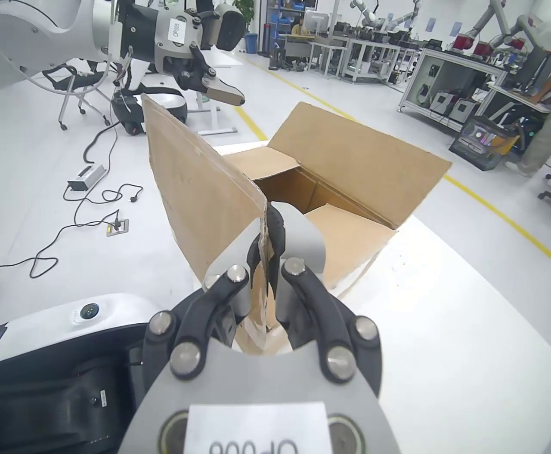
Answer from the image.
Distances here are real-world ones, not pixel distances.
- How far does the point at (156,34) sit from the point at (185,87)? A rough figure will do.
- 60 millimeters
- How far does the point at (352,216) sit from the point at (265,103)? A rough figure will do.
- 3137 millimeters
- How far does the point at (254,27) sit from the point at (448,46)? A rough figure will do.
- 4300 millimeters
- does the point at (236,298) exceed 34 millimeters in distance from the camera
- yes
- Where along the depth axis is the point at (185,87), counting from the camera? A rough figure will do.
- 245 millimeters
